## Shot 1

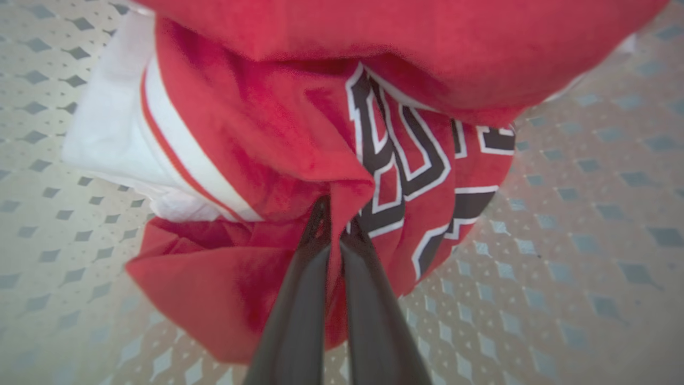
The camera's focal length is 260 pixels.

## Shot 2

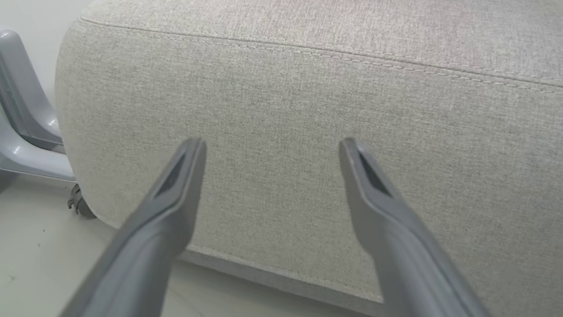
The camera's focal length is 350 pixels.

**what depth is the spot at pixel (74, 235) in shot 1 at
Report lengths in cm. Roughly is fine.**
11

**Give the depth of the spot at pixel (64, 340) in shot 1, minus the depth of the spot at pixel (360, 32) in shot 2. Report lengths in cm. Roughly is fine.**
-15

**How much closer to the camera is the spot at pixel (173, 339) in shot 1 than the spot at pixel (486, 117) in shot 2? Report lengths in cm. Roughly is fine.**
11

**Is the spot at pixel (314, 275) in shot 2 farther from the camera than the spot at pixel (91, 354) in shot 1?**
Yes.

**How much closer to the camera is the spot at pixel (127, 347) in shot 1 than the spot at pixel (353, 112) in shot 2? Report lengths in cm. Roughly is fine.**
14

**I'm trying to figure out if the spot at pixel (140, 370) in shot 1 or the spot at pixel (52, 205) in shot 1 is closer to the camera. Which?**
spot at pixel (140, 370) in shot 1

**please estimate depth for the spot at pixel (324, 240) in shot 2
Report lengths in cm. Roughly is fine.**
30

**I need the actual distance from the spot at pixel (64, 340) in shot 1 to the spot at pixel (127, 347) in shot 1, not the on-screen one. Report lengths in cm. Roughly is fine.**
2

